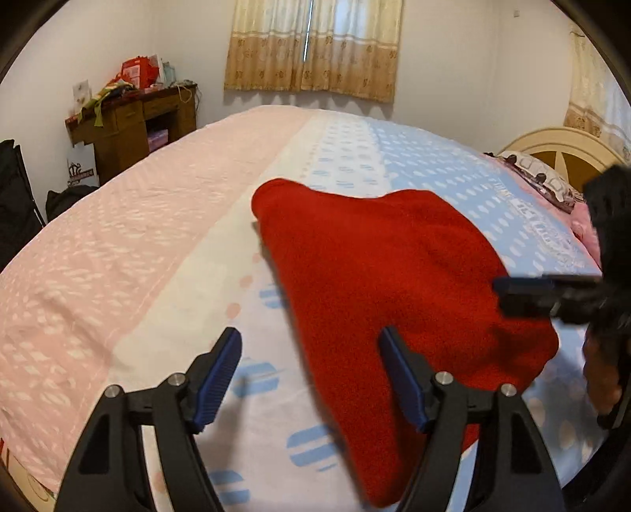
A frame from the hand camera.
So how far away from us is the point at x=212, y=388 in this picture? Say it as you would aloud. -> seven centimetres
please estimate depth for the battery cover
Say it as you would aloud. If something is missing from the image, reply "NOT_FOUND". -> NOT_FOUND
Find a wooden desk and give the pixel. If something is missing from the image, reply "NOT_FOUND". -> x=130, y=118
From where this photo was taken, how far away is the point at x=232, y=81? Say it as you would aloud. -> one hundred sixty centimetres
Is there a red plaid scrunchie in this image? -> no
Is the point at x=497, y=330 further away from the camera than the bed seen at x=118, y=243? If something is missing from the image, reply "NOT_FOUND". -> no
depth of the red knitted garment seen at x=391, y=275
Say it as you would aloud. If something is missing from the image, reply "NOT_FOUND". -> thirteen centimetres
